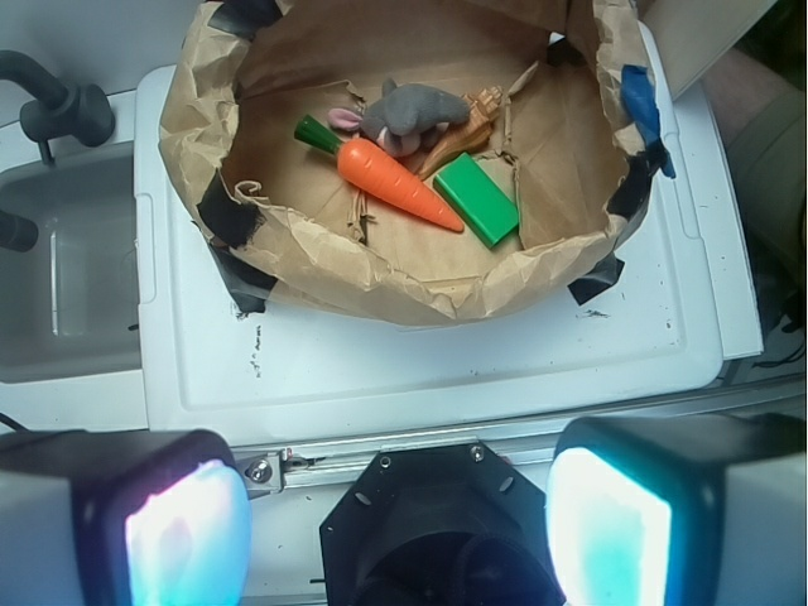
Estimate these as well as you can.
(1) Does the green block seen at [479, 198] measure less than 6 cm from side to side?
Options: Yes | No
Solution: Yes
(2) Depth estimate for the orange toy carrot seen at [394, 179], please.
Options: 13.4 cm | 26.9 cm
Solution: 26.9 cm
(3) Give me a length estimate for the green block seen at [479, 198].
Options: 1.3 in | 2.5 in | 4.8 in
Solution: 2.5 in
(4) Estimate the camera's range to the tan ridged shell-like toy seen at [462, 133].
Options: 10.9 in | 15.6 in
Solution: 10.9 in
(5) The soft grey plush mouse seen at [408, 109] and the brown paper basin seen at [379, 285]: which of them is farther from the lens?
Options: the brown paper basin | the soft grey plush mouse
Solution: the soft grey plush mouse
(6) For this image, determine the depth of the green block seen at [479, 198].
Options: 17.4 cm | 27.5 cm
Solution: 27.5 cm
